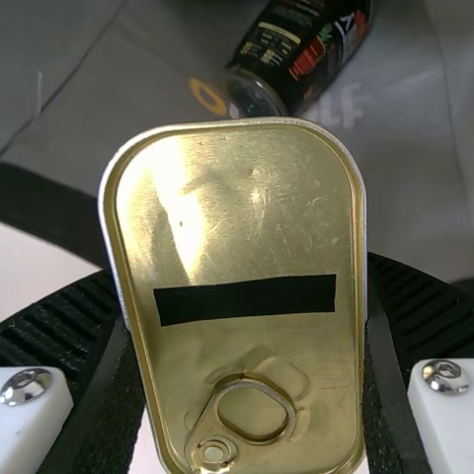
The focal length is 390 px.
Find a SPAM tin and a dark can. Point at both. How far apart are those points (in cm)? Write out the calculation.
SPAM tin: pixel (253, 232), depth ≈ 8.7 cm
Dark can: pixel (300, 54), depth ≈ 27.0 cm
Gap across the image ≈ 12.7 cm
Depth gap = 27.0 − 8.7 = 18.3 cm
Distance = √(gap across the image² + depth gap²) = √(12.7² + 18.3²) = 22.3 cm
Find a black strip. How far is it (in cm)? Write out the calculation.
Location: (247, 298)
Opposite edges: (157, 307), (335, 291)
Size in pixels = √((335 − 157)² + (307 − 291)²) = 179 px
Real size ≈ 4.1 cm
Depth = focal length × real size / size in pixels = 390 × 4.1 / 179 = 8.9 cm
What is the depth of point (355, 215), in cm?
8.7
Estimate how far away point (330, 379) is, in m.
0.094
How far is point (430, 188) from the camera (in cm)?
29.1
